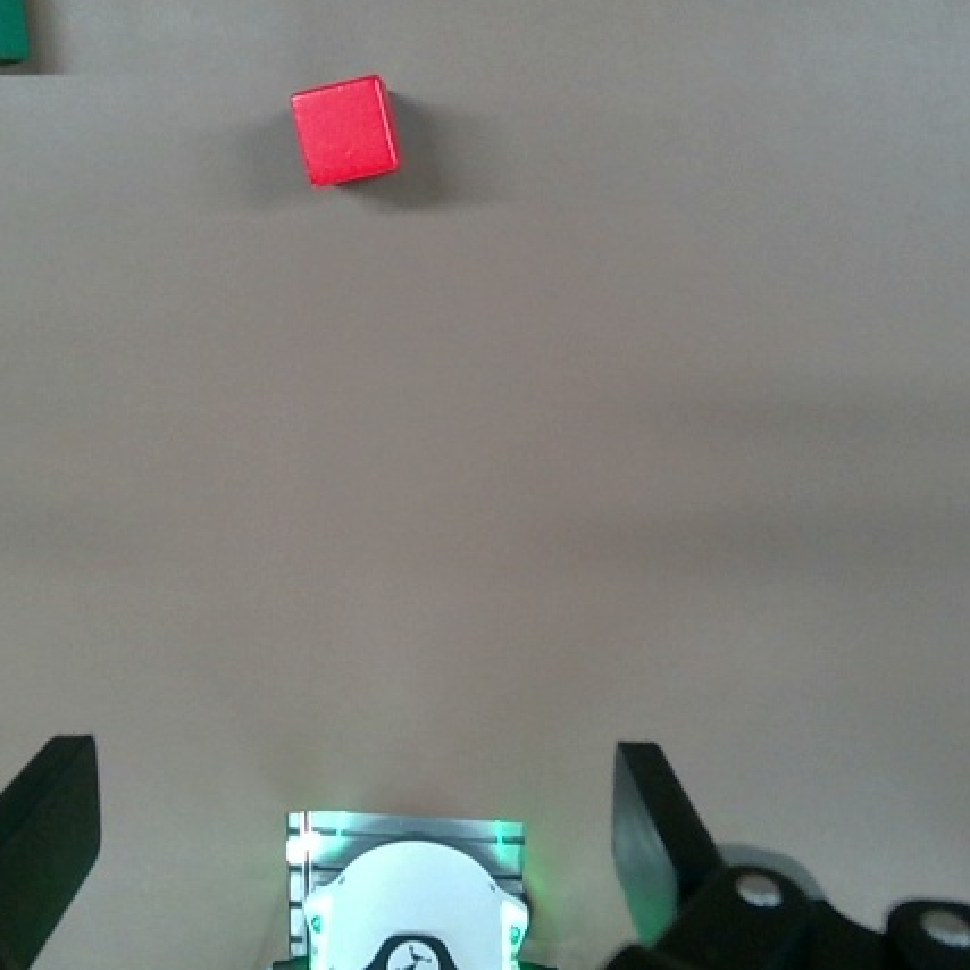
Q1. Is the gripper more to the left than the red block is? Answer in JSON.
A1. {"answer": false}

Q2. Say the depth of the red block. (in inches) Answer in JSON.
A2. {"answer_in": 19}

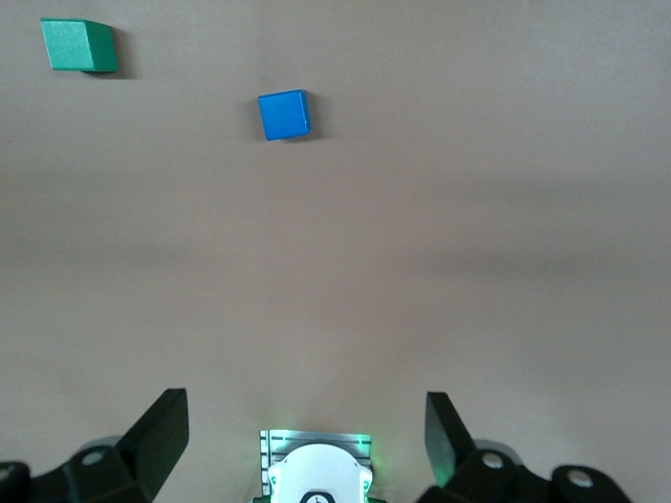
Q3. Is the gripper more to the left than the small solid blue cube is? Answer in JSON.
A3. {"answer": false}

Q4. Say the depth of the small solid blue cube. (in inches) Answer in JSON.
A4. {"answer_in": 18}

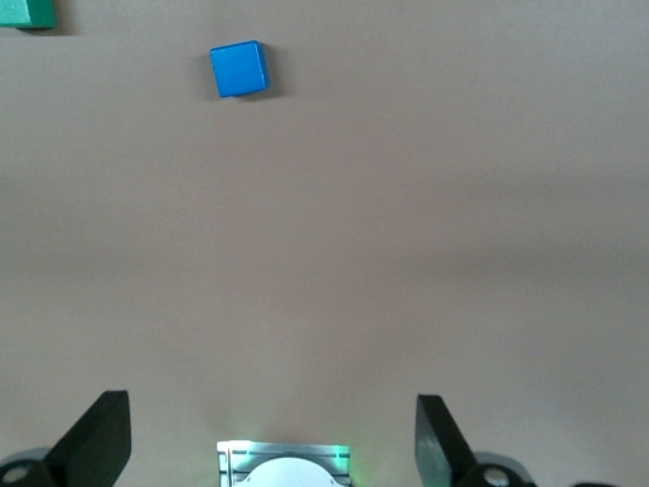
Q5. Is the gripper more to the left than the small solid blue cube located at <238, 64> is? Answer in JSON.
A5. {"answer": false}

Q6. Say the depth of the small solid blue cube located at <238, 64>. (in inches) Answer in JSON.
A6. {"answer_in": 20}

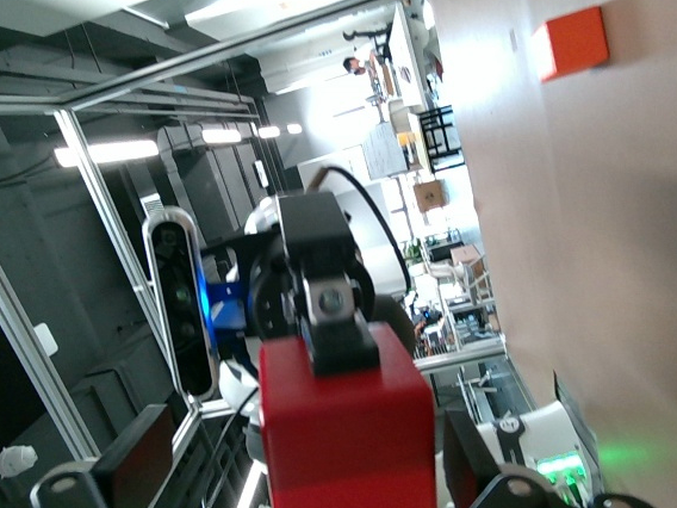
Q7. Is the gripper more to the left than the red block located at <348, 439> is? Answer in JSON.
A7. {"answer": true}

Q8. Say the depth of the red block located at <348, 439>. (in inches) Answer in JSON.
A8. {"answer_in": 6}

